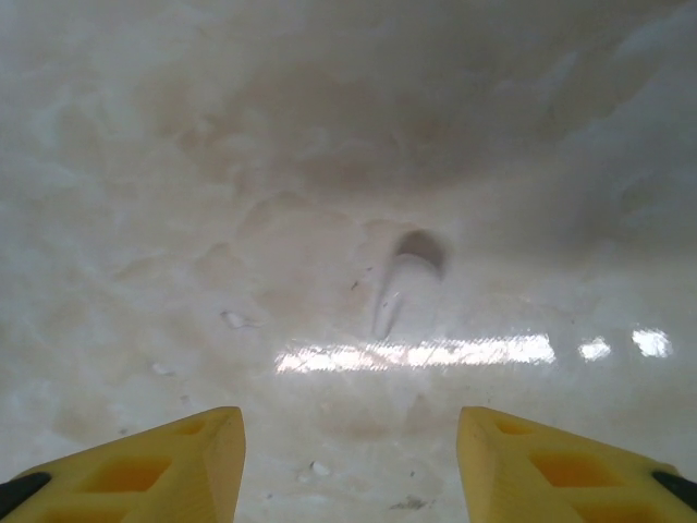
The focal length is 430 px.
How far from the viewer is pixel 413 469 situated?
163 mm

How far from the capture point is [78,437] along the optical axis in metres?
0.222

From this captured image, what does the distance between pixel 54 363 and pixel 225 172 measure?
0.144 meters

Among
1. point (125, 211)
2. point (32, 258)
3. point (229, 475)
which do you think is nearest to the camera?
point (229, 475)

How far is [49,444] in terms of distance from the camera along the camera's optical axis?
0.233 m

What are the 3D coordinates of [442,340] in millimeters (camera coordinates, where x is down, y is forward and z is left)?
(25, 142, -31)

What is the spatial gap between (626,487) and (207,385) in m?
0.158

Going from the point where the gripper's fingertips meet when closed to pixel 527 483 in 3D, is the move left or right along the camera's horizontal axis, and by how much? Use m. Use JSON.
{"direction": "right", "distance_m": 0.025}

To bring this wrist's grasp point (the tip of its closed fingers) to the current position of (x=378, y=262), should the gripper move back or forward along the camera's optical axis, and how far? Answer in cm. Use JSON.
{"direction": "forward", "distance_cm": 4.6}

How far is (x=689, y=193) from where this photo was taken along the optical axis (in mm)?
108

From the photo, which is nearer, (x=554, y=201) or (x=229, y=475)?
(x=229, y=475)

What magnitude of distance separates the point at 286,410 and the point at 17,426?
0.175m

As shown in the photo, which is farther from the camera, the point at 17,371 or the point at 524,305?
the point at 17,371

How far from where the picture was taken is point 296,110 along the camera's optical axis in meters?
0.131

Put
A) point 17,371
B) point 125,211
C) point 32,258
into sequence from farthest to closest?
point 17,371
point 32,258
point 125,211

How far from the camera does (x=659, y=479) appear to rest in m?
0.062

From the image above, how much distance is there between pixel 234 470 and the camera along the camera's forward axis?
0.285 ft

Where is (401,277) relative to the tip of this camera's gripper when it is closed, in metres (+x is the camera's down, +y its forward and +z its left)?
(-0.032, 0.045, -0.016)

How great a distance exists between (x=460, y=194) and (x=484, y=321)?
0.041 meters

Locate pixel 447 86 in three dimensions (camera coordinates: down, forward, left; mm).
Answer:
(-49, 116, -27)

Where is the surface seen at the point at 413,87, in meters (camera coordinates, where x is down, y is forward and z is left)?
(-0.050, 0.119, -0.018)

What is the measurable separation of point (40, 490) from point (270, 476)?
0.470 ft

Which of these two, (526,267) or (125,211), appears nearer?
(526,267)

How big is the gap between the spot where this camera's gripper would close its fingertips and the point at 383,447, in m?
0.079

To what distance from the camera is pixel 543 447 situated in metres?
0.071

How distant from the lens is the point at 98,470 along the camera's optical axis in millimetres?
66

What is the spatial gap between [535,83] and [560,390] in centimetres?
9.2
